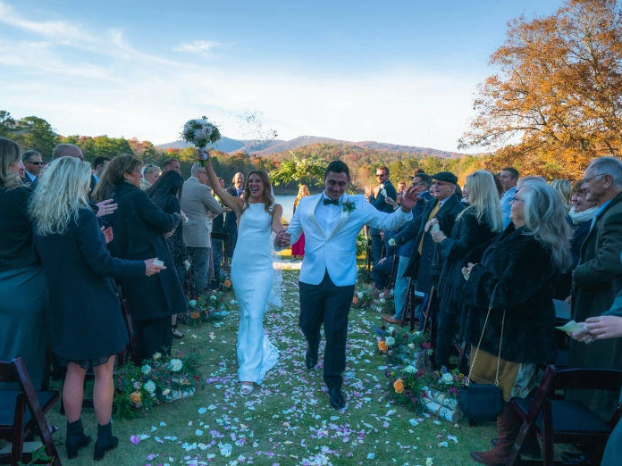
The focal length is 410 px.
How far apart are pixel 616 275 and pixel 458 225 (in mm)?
1548

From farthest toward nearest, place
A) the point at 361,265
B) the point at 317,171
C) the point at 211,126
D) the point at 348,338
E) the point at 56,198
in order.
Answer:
1. the point at 317,171
2. the point at 361,265
3. the point at 348,338
4. the point at 211,126
5. the point at 56,198

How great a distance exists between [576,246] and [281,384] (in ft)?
12.4

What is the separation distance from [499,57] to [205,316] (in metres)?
19.6

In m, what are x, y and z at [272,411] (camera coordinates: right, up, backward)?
(-0.40, -1.81, -4.15)

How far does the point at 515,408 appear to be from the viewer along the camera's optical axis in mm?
3098

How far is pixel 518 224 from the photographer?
132 inches

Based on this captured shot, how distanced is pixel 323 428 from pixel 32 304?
2.73 meters

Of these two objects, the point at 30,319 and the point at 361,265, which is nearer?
the point at 30,319

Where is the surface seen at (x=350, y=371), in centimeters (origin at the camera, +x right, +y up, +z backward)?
(49, -173, -515)

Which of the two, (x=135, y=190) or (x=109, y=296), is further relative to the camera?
(x=135, y=190)

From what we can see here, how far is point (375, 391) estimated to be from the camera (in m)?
4.68

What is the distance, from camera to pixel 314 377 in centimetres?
498

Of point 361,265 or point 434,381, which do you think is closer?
point 434,381

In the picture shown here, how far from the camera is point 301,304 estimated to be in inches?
182

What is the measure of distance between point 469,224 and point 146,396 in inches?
146

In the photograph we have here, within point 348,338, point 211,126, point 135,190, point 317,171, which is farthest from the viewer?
point 317,171

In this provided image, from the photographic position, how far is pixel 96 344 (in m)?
3.00

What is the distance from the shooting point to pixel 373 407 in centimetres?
432

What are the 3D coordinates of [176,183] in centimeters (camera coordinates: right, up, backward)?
(-182, 67, -548)

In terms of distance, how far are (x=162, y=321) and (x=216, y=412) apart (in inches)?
46.0

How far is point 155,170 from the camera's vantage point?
24.1 ft

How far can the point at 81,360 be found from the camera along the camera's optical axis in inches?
120
